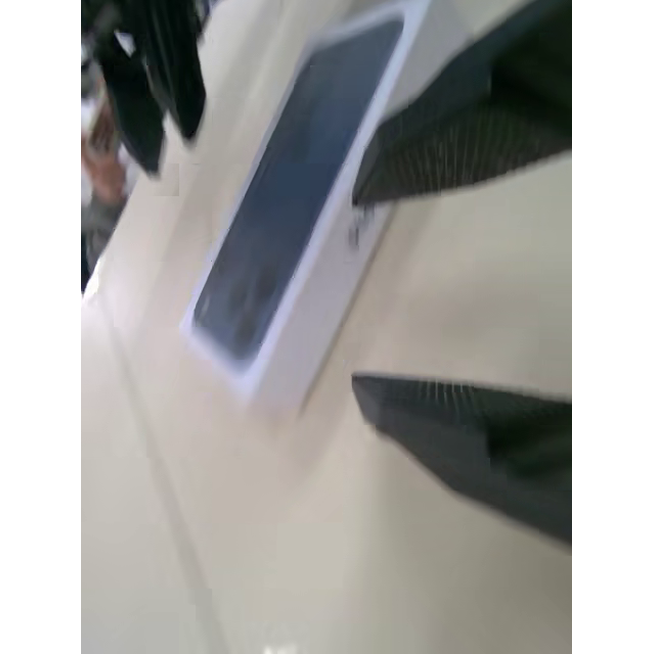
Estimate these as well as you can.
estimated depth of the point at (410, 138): 7.0 cm
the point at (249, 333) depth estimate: 15.8 cm
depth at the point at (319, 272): 15.0 cm
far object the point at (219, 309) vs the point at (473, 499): the point at (219, 309)
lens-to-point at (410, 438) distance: 7.1 cm
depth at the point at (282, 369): 15.6 cm
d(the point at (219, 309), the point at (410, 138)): 13.2 cm
